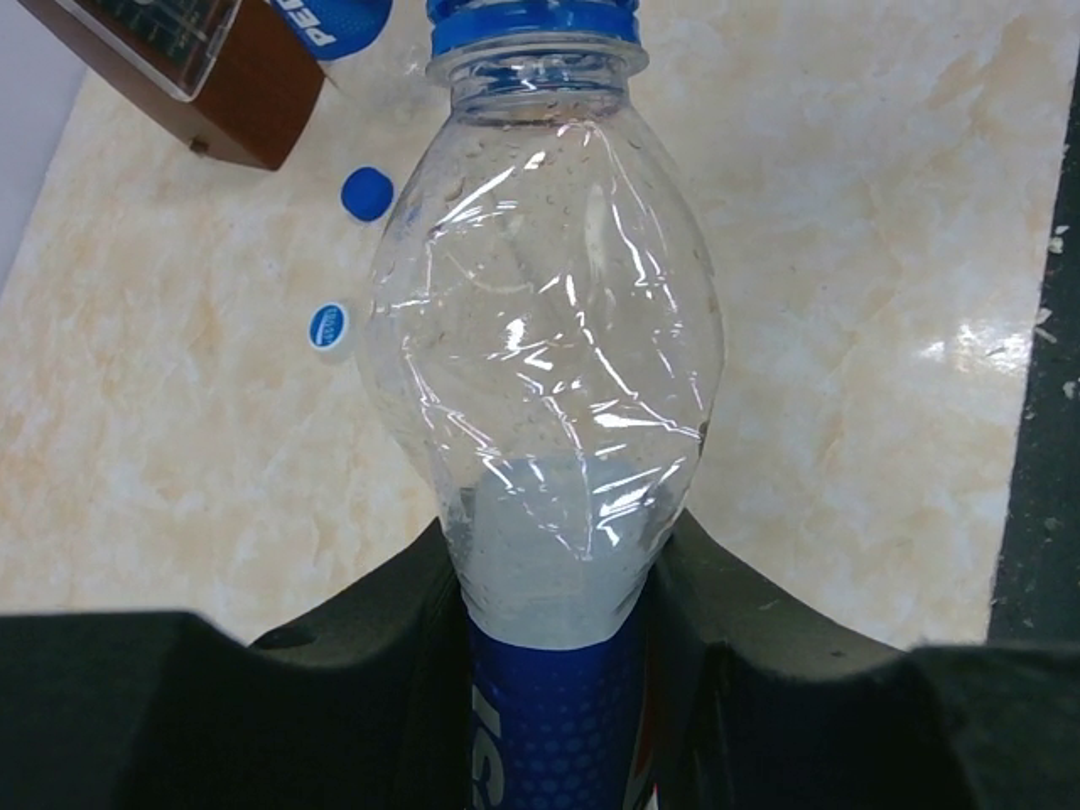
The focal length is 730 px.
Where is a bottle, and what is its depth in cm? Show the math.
Location: (540, 350)
Endpoints: (377, 405), (711, 405)
Size in pixels = 711 - 377 = 334 px
Real size ~ 4.4 cm
Distance = focal length * real size / size in pixels = 730 * 4.4 / 334 = 9.6 cm
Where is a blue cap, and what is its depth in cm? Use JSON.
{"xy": [367, 194], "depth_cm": 42.0}
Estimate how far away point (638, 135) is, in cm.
9.9
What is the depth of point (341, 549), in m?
0.379
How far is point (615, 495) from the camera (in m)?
0.091
